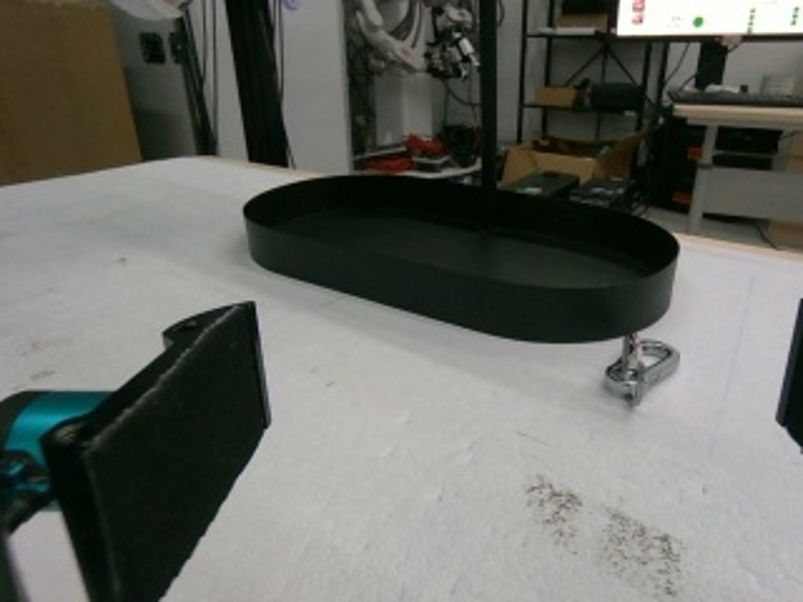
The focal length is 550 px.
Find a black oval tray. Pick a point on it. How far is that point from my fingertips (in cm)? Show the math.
Where the fingertips would meet: pixel (507, 332), depth: about 11.2 cm
Black oval tray: pixel (528, 269), depth: about 34.6 cm
Ahead = object depth - fingertip depth = 34.6 - 11.2 = 23.4 cm
Right of the fingertips: about 3.2 cm
Down from the fingertips: about -2.6 cm
Straight-line distance = sqrt(ahead^2 + right^2 + down^2) = sqrt(23.4^2 + 3.2^2 + (-2.6)^2) = 23.8 cm
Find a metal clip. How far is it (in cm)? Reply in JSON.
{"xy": [631, 377], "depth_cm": 22.5}
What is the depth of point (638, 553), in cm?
15.4
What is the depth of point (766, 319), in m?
0.29
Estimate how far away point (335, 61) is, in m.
2.36
